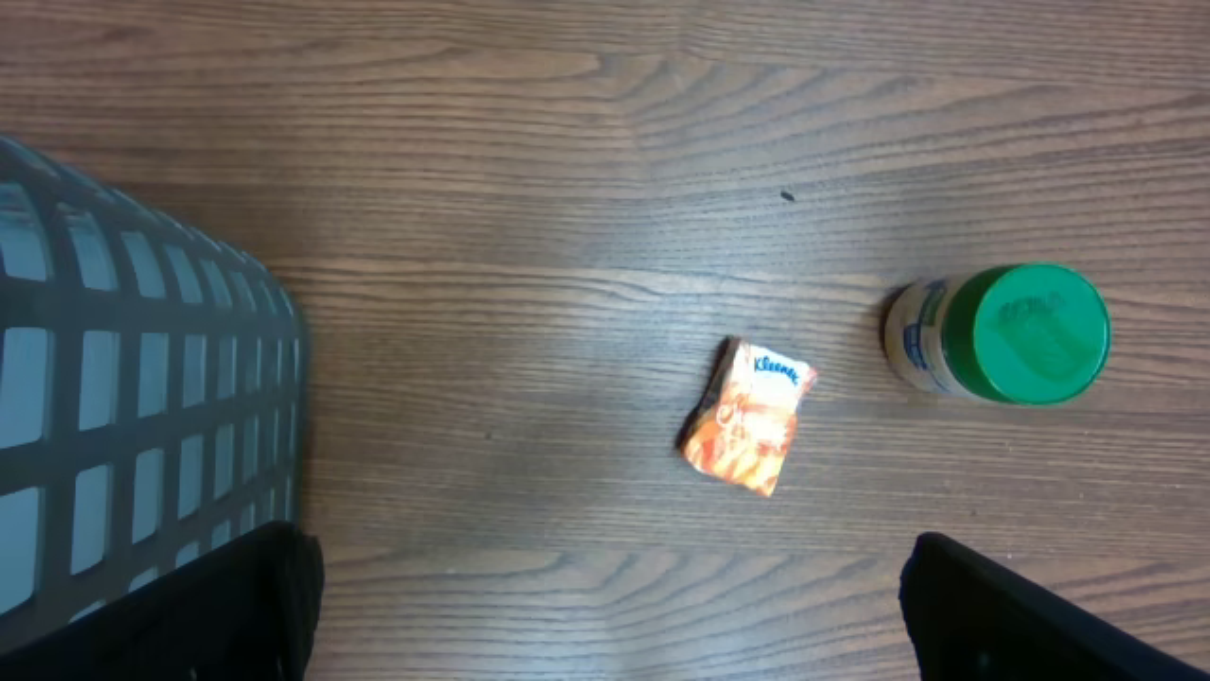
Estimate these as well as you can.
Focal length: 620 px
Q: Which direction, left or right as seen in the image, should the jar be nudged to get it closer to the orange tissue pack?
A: Left.
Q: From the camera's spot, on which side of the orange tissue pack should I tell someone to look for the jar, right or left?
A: Right.
